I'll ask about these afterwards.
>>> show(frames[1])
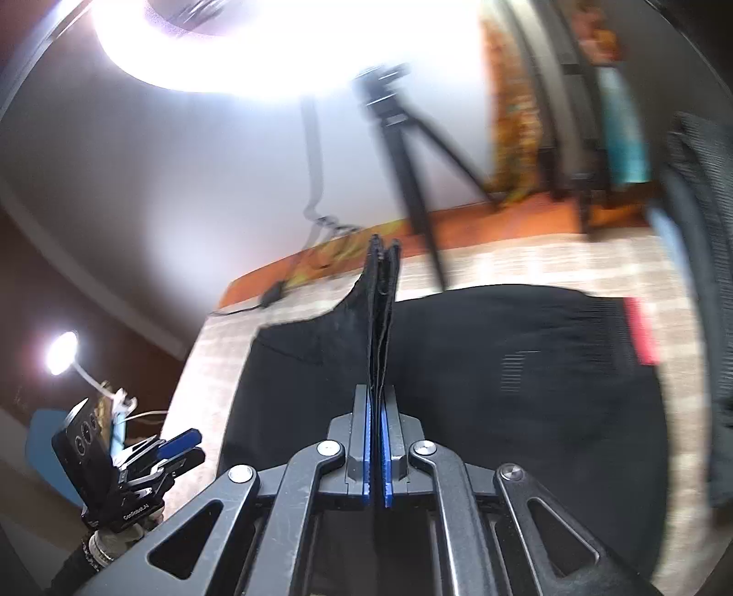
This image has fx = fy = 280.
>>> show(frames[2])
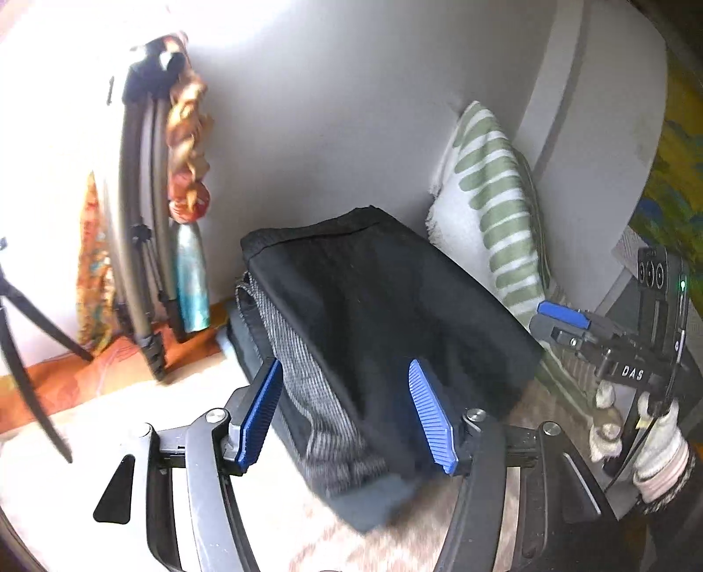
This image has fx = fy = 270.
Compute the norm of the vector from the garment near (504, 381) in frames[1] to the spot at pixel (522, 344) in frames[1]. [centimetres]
~2.9 cm
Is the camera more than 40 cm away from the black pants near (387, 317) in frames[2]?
No
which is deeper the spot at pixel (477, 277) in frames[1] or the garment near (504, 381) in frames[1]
The spot at pixel (477, 277) in frames[1]
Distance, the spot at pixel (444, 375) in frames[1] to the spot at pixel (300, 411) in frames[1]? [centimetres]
~13.9 cm
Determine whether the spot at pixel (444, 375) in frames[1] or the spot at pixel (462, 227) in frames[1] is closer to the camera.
The spot at pixel (444, 375) in frames[1]
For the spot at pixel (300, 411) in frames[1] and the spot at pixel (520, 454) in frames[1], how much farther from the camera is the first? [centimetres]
~11.6 cm
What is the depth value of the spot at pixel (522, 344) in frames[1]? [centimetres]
~17.6 cm
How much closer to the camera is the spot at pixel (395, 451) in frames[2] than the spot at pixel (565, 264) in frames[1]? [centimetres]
4.4 cm
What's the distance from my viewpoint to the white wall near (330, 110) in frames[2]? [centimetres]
~27.2 cm
